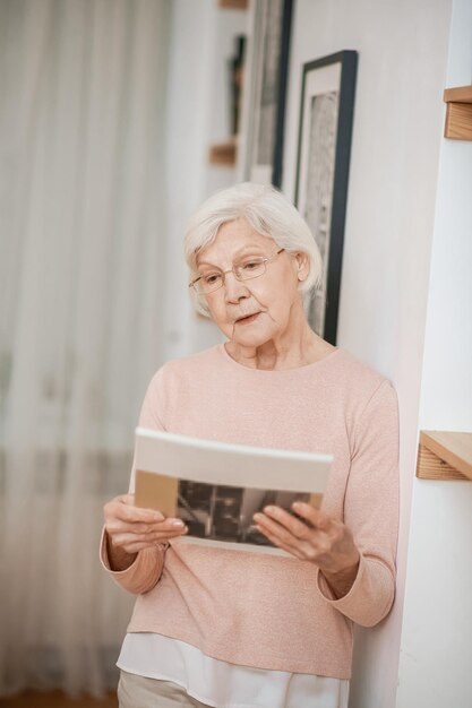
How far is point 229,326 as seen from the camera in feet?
4.91

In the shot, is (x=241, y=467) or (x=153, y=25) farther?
(x=153, y=25)

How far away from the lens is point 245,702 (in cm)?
142

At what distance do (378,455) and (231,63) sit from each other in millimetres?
2017

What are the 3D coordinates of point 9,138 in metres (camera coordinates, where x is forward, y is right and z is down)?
(2.72, -0.68, -0.65)

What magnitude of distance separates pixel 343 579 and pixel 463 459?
32 centimetres

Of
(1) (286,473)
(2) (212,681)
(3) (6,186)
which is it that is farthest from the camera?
(3) (6,186)

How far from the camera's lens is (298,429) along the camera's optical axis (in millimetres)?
1464

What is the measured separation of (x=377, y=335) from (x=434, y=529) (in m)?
0.39

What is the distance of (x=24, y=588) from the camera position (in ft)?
9.29

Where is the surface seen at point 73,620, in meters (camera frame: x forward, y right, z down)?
(2.85, -0.51, 0.84)

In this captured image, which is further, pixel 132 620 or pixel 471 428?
pixel 132 620

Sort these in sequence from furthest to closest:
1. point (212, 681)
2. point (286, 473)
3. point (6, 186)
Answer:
point (6, 186), point (212, 681), point (286, 473)

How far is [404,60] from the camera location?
4.83 ft

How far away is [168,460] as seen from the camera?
3.89 ft

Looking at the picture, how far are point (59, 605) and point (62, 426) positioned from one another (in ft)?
1.86

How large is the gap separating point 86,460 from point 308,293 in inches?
53.6

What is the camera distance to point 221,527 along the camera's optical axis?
1.28 metres

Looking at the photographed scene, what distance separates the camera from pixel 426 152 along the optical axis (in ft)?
4.38

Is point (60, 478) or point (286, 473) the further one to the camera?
point (60, 478)

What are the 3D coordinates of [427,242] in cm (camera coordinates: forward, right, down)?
(131, 28, -16)

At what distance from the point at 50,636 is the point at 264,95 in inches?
70.7

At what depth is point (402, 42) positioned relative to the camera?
4.90 feet
